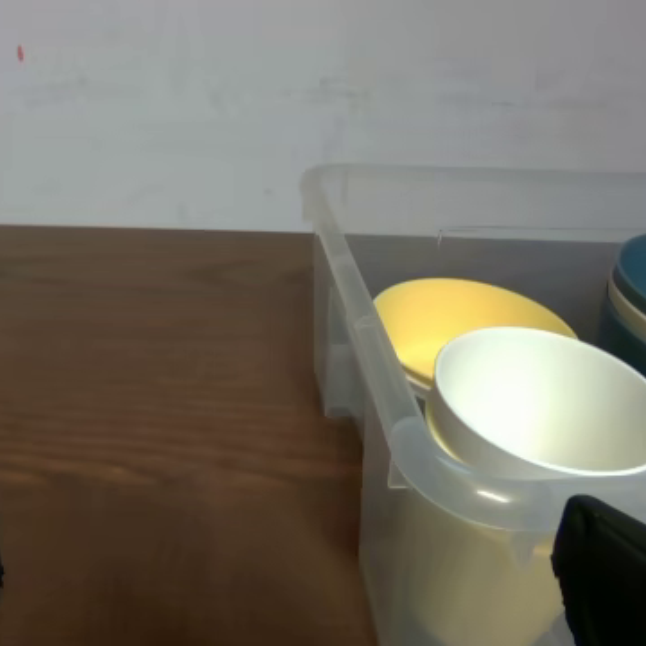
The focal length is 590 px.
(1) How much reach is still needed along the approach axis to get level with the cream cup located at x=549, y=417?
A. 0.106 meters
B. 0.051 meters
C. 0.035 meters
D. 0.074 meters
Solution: A.
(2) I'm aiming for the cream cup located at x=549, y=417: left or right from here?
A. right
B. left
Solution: A.
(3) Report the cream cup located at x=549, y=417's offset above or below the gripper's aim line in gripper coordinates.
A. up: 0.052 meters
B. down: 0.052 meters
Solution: B.
